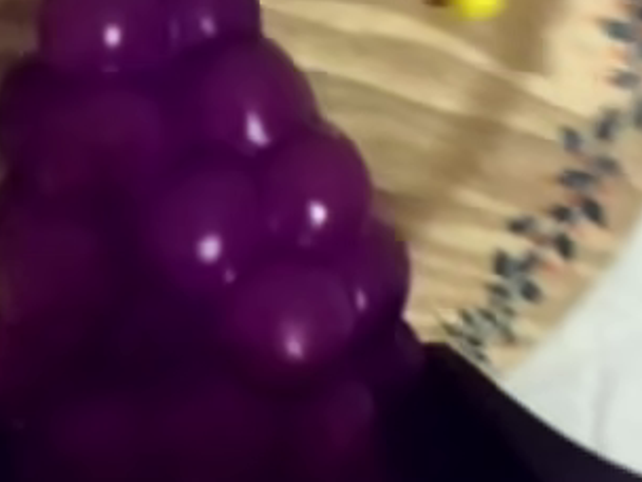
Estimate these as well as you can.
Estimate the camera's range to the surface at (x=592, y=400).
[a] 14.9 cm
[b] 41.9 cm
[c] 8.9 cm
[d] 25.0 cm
[d] 25.0 cm
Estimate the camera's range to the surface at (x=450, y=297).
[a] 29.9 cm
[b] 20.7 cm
[b] 20.7 cm
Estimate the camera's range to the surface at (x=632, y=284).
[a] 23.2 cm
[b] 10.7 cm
[a] 23.2 cm
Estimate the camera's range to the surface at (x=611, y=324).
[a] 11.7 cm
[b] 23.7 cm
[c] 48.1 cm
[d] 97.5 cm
[b] 23.7 cm
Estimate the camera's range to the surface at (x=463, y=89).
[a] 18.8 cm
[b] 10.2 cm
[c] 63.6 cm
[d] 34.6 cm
[a] 18.8 cm
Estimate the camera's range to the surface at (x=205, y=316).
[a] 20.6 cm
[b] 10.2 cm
[b] 10.2 cm
